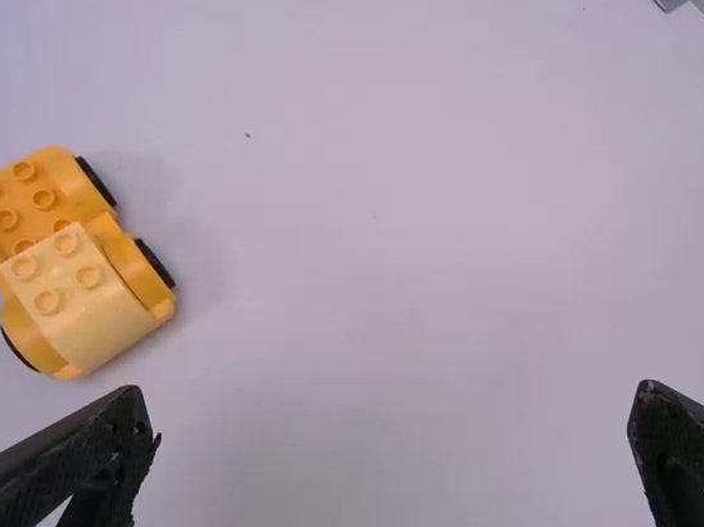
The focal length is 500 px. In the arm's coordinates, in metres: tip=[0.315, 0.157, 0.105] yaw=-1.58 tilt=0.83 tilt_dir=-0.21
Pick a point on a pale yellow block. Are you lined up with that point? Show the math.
Pale yellow block: pixel (87, 313)
Where the gripper would land if lowered straight down: (327, 412)
Error right in the image ≈ -0.094 m
Error up in the image ≈ 0.035 m
Image right, in the arm's axes = (cos(yaw), sin(yaw)) = (cos(-1.58), sin(-1.58)) = (-0.009, -1.000)
Image up, in the arm's axes = (-sin(yaw), cos(yaw)) = (1.000, -0.009)
Move = error right × image right + error up × image up = -0.094 × (-0.009, -1.000) + 0.035 × (1.000, -0.009) = (0.036, 0.094) m
Target = tip + move = (0.315, 0.157) + (0.036, 0.094) = (0.351, 0.251) m
Length of the move = √(0.036² + 0.094²) = 0.101 m
Lined up (within 0.02 m)? 0.101 ≥ 0.02, so no
